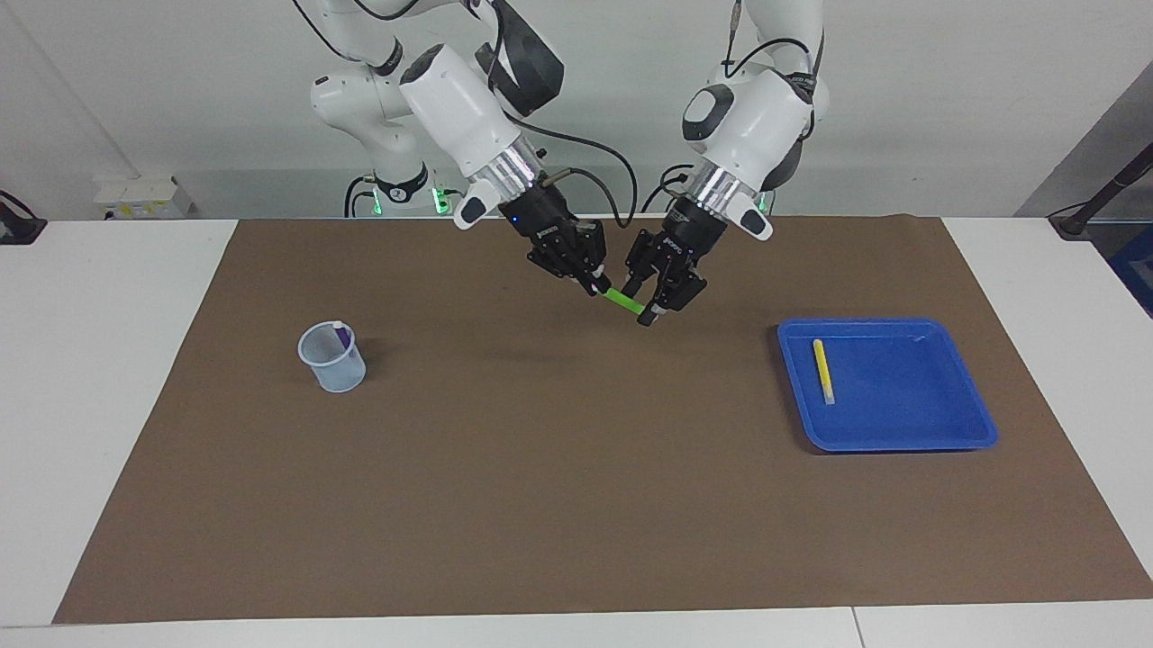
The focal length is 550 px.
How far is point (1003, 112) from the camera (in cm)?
182.0
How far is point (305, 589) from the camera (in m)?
0.795
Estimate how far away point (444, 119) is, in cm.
60.8
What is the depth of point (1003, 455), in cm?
93.3
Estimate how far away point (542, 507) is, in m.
0.870
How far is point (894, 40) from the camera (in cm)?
160.7
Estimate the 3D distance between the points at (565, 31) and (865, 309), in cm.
107.7
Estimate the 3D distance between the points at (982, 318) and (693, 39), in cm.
103.7
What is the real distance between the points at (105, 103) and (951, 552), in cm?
234.2
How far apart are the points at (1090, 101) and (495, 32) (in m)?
2.124
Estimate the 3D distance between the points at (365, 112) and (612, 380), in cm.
72.2
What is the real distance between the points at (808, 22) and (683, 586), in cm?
81.6
